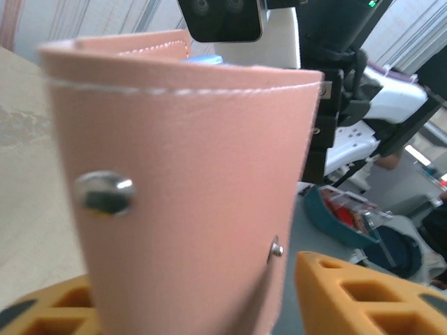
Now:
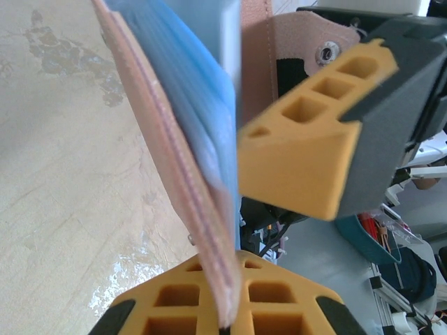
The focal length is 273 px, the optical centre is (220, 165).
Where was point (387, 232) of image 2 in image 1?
[362, 216]
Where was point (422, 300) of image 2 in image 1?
[414, 273]
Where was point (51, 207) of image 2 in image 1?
[29, 270]
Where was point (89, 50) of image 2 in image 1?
[40, 116]
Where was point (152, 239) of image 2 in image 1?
hidden
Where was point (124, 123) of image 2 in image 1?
hidden
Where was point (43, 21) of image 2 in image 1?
out of view
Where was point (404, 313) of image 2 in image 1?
hidden
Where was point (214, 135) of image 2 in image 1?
moved
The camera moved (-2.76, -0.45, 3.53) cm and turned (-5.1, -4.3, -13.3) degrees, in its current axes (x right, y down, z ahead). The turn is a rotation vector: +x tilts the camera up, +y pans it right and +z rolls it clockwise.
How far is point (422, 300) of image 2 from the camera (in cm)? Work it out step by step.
Same point in image 1: (414, 273)
Lens distortion: small
Corrected for the turn = (414, 273) rotated by (5.1, 4.3, 13.3) degrees = (410, 295)
Disparity in x = 410 - 422 = -12 px
Pixels from centre = 410 - 220 = 190 px
Depth = (focal length × move right - pixels from centre × move ahead) / disparity = (273 × (-2.76) - 190 × 3.53) / (-12) = (-753.48 - 670.7) / (-12) = -1424.18 / (-12) = 118.7 cm
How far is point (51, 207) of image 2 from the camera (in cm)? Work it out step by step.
Same point in image 1: (29, 270)
Lens distortion: small
Corrected for the turn = (29, 270) rotated by (5.1, 4.3, 13.3) degrees = (47, 198)
Disparity in y = 198 - 207 = -9 px, too small to triangulate
Depth ≈ 27.4 cm
